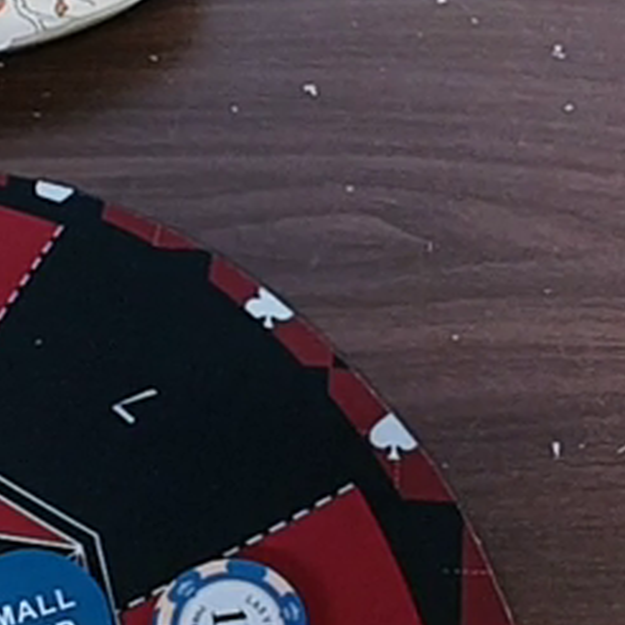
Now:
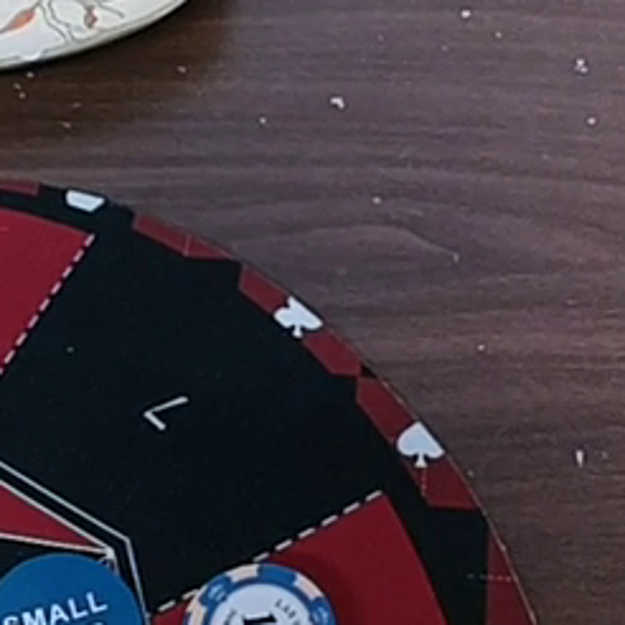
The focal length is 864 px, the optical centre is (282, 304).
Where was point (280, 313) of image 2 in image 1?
[251, 304]
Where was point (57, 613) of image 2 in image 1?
[25, 610]
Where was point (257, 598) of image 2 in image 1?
[227, 594]
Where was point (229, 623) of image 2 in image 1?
[199, 620]
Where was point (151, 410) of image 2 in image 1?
[120, 403]
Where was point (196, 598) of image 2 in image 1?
[166, 594]
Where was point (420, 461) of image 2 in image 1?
[393, 453]
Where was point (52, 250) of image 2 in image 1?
[21, 241]
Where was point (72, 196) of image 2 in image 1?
[41, 187]
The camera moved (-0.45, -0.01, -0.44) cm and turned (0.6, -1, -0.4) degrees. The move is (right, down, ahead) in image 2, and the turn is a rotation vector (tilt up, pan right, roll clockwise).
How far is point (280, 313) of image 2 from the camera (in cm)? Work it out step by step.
In image 1: (251, 304)
Lens distortion: small
Without the rotation = (251, 304) rotated by (-0.6, 1, 0.4) degrees = (266, 313)
Parallax in x = 266 − 280 = -14 px
Pixels from centre = 266 − 282 = -16 px
Depth = (focal length × move right − pixels from centre × move ahead) ÷ parallax = (864 × (-0.45) − (-16) × (-0.44)) ÷ (-14) = (-388.8 − 7.04) ÷ (-14) = -395.84 ÷ (-14) = 28.3 cm
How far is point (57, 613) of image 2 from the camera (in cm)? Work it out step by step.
In image 1: (25, 610)
Lens distortion: too large to triangulate
Estimated depth ≈ 23.0 cm
